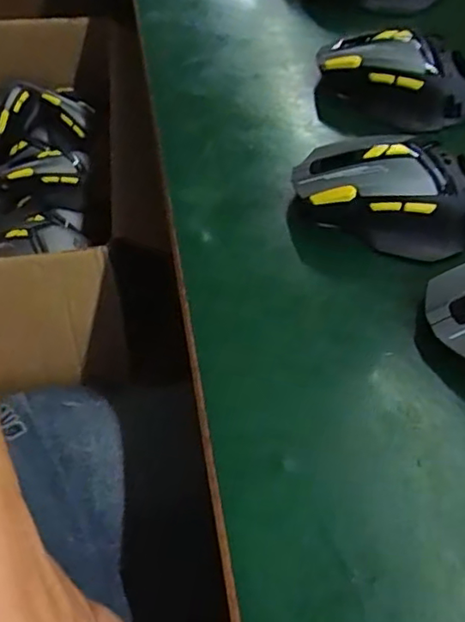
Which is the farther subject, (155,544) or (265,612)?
(155,544)

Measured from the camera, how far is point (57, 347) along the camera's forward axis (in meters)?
0.516

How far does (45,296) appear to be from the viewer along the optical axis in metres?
0.498

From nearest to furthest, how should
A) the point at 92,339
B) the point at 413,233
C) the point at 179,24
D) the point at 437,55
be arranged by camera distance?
the point at 413,233, the point at 437,55, the point at 179,24, the point at 92,339

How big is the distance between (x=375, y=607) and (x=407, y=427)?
79mm

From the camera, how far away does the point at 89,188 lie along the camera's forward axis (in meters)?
0.611

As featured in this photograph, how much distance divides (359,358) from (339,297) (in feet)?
0.126

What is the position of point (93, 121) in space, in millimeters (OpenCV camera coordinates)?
(-153, -209, 651)

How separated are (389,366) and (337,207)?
0.304 ft

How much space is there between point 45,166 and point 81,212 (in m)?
0.055

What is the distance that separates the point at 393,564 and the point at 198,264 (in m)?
0.178

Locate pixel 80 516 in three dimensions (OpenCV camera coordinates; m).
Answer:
(-0.092, 0.124, 0.353)

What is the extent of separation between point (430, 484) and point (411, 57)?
0.855 feet

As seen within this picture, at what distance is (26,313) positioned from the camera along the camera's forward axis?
0.504 meters

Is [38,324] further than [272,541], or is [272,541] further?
[38,324]

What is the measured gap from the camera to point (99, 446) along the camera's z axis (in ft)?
1.274

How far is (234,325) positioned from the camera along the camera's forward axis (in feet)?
0.990

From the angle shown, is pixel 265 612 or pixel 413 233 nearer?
pixel 265 612

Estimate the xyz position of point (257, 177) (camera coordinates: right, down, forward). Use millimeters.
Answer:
(16, -82, 359)

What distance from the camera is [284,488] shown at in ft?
0.832

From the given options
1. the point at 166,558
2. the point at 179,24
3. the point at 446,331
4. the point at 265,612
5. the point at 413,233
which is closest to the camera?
the point at 265,612

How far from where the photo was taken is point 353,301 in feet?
0.993

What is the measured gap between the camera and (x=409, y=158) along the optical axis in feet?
1.010
